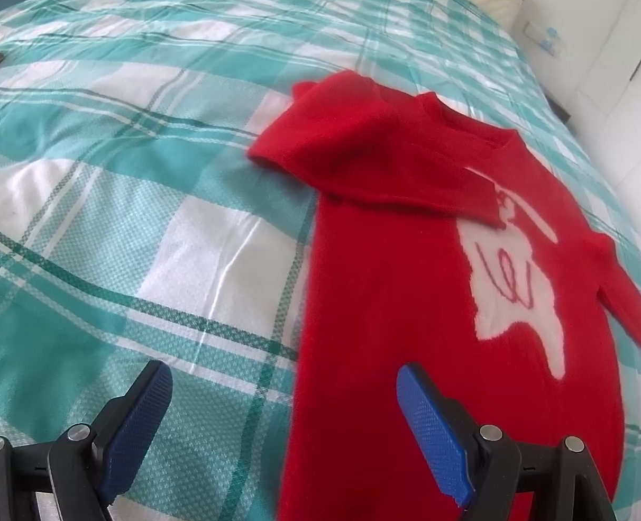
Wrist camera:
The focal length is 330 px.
- Tell me the distance from the camera to pixel (349, 101). Tell me briefly.
- 238 mm or so.
- Would you say the white rabbit motif located at (519, 284) is behind the bright red knitted sweater located at (398, 295), depth-wise, from the camera's view?
- yes
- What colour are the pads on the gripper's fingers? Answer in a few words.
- Blue
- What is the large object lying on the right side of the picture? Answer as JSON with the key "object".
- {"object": "sweater"}
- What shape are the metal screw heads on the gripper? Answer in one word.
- Round
